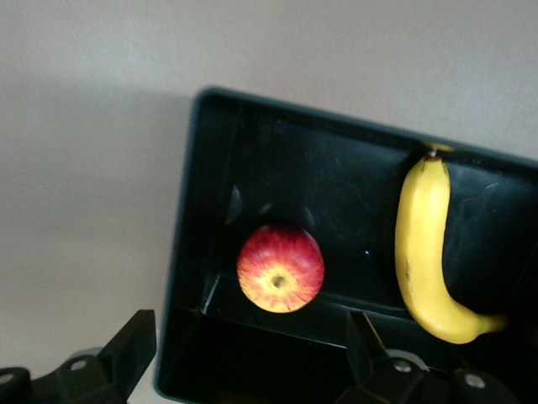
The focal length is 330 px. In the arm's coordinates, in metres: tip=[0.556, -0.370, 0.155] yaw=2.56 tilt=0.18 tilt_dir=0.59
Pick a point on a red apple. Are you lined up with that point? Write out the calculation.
Red apple: pixel (281, 268)
Where the gripper would land: (266, 254)
Offset right in the image ≈ 0.011 m
Offset up in the image ≈ -0.012 m
Image right, in the arm's axes = (cos(yaw), sin(yaw)) = (cos(2.56), sin(2.56)) = (-0.836, 0.549)
Image up, in the arm's axes = (-sin(yaw), cos(yaw)) = (-0.549, -0.836)
Move = offset right · image right + offset up · image up = 0.011 · (-0.836, 0.549) + (-0.012) · (-0.549, -0.836) = (-0.003, 0.016) m
Goal = tip + move = (0.556, -0.370) + (-0.003, 0.016) = (0.553, -0.354) m
Length of the move = √((-0.003)² + 0.016²) = 0.016 m
Lined up (within 0.02 m)? 0.016 < 0.02, so yes
